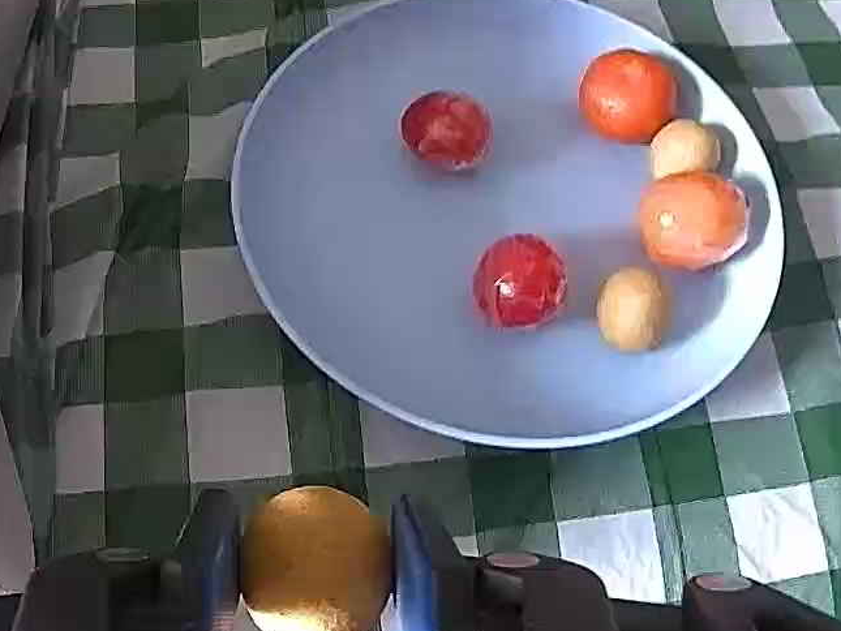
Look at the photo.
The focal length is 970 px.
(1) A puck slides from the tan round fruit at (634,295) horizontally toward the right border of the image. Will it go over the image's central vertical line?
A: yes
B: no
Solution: B
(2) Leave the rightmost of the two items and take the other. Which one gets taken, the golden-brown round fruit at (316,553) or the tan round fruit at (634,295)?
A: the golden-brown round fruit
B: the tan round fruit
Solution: A
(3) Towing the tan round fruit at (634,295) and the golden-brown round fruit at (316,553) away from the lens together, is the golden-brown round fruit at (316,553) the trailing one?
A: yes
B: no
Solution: A
